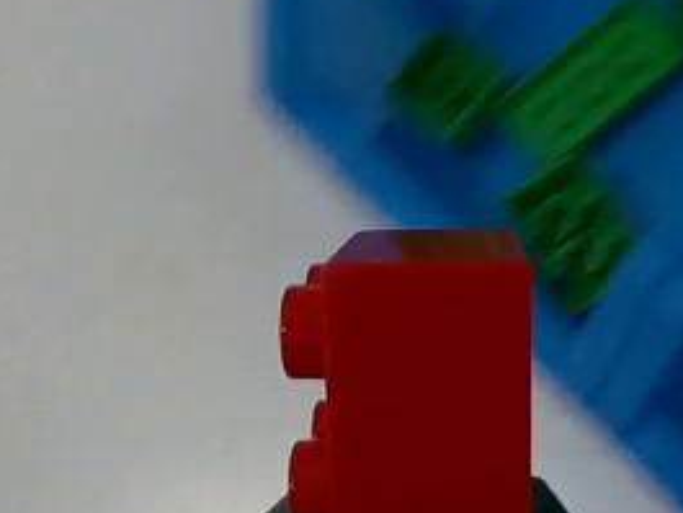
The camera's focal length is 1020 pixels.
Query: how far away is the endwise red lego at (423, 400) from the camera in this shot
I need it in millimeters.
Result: 96 mm
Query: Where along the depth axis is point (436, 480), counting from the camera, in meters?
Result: 0.097 m
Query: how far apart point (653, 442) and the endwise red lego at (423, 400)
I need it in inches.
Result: 8.2 in
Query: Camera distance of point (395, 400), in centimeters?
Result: 9.6 cm
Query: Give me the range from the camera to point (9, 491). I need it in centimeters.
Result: 40.6 cm
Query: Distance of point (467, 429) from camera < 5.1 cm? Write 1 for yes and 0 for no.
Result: 0
